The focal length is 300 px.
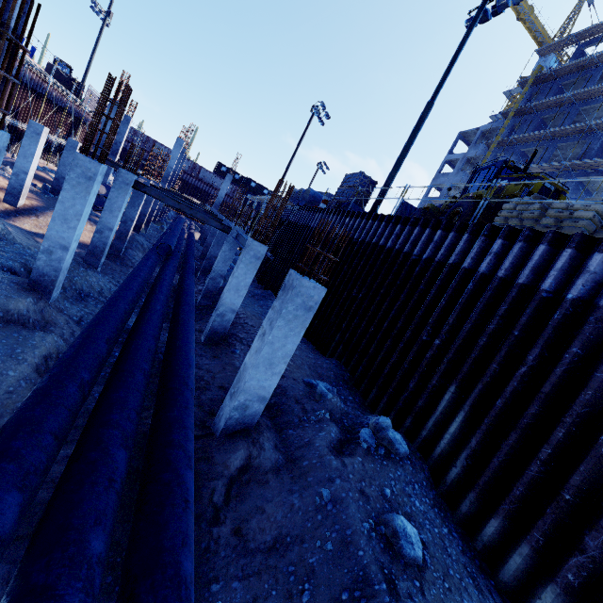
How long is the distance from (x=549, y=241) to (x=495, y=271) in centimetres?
120

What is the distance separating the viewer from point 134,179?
12570 millimetres

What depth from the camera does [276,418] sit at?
7.07 metres

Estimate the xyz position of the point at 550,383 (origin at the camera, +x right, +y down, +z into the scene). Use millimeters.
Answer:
(4452, 1473, 5387)

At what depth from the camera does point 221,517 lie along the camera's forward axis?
470 centimetres

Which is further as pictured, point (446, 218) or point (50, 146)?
point (50, 146)

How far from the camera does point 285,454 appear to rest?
585cm

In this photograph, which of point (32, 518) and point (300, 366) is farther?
point (300, 366)

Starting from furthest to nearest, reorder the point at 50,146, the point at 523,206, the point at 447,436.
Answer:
1. the point at 50,146
2. the point at 523,206
3. the point at 447,436

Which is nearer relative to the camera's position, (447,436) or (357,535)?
(357,535)

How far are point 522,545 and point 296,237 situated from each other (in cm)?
1725

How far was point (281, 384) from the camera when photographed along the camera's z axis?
809cm

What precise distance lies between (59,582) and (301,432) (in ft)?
15.1

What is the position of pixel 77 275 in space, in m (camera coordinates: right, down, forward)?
(-8.53, -0.99, 11.49)

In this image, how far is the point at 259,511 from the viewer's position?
4.83m

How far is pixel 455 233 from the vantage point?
28.1ft

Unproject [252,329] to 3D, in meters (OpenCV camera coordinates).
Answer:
(-2.03, 1.14, 12.34)

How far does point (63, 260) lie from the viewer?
8.36 meters

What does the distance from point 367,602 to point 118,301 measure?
7.63m

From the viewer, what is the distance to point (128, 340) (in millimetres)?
6449

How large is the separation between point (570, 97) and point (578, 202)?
39.1m

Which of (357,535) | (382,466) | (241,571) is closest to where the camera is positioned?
(241,571)

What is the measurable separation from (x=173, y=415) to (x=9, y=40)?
5.18m
